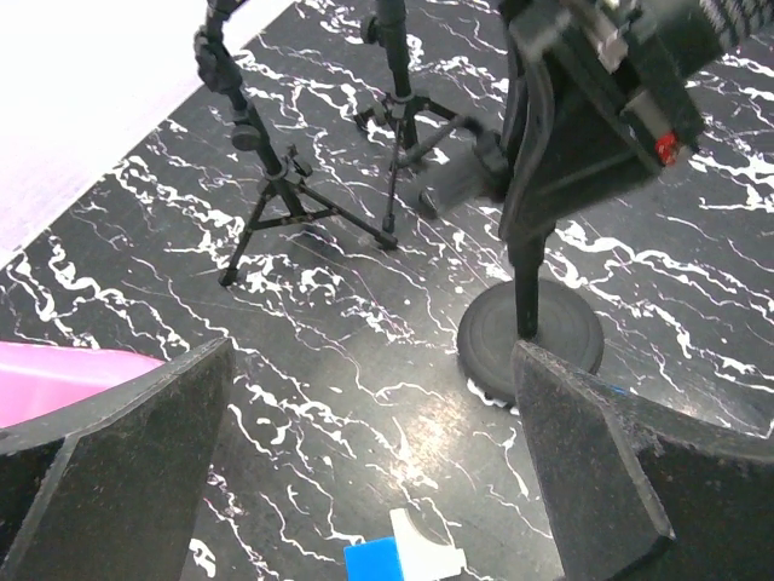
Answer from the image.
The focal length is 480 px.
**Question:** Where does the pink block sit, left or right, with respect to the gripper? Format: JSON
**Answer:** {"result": "left"}

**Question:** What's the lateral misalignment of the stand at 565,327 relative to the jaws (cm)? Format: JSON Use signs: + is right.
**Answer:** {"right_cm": 15.2}

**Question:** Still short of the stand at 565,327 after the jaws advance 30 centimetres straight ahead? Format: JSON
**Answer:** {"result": false}

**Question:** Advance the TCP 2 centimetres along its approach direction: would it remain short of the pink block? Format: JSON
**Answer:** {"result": true}

